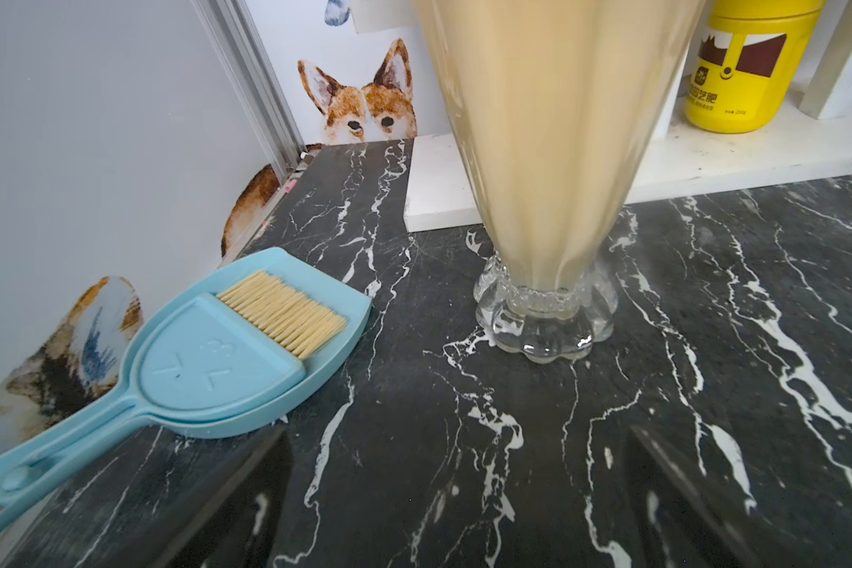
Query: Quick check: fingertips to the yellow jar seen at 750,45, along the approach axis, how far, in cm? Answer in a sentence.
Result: To be level with the yellow jar seen at 750,45, the gripper must still advance 25.3 cm.
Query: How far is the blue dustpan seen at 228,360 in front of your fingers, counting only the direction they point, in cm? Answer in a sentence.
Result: Measured along the approach axis, the fingertips are short of the blue dustpan seen at 228,360 by 9.8 cm.
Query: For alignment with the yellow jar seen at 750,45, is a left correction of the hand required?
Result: no
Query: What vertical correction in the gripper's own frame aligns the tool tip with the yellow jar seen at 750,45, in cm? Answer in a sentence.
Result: The TCP, moving up or down in gripper coordinates to center on the yellow jar seen at 750,45, needs to go 9.6 cm up.
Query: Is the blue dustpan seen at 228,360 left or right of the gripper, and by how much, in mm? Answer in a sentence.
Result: The lateral move that lines the hand up with the blue dustpan seen at 228,360 is 138 mm left.
